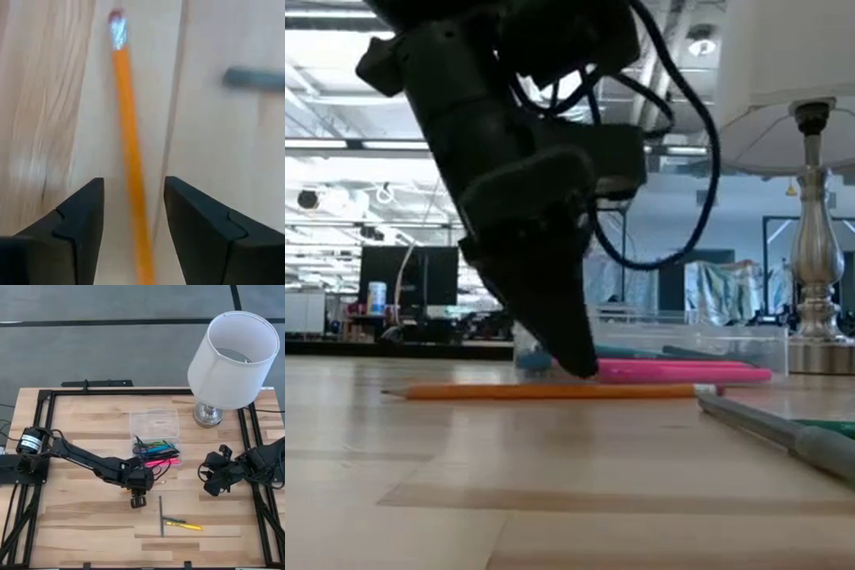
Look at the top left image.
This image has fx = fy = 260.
camera range to the orange pencil near (130, 150) (centimetres): 12.1
the orange pencil near (130, 150) lateral offset from jaws (centimetres; use signs: + is right): -0.2
